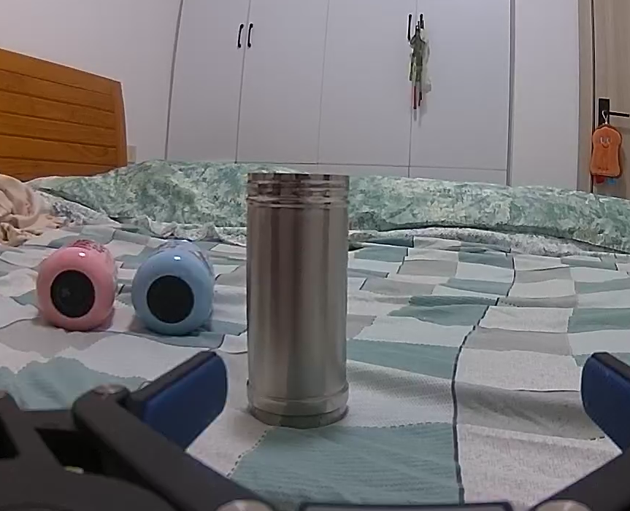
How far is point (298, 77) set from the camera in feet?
8.283

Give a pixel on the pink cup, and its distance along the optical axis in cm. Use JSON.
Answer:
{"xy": [77, 288], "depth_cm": 48.5}

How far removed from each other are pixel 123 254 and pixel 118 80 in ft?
5.406

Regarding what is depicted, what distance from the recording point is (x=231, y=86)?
2657 mm

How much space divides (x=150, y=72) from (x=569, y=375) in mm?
2677

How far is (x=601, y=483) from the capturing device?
59 mm

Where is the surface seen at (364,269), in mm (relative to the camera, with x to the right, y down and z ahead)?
(83, 23, 909)

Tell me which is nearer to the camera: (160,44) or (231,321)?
(231,321)

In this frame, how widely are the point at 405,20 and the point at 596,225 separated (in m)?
1.650

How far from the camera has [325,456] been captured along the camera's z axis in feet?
0.863

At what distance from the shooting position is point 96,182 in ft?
5.118

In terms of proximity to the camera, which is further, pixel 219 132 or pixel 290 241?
pixel 219 132

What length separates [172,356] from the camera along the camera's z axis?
0.424 metres

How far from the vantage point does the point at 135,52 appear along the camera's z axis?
2.467m

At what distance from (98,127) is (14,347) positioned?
2.011 m

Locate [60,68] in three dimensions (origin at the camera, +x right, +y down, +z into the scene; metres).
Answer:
(-1.065, -0.729, 1.952)

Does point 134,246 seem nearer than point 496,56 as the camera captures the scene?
Yes

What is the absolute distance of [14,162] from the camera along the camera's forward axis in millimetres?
1723
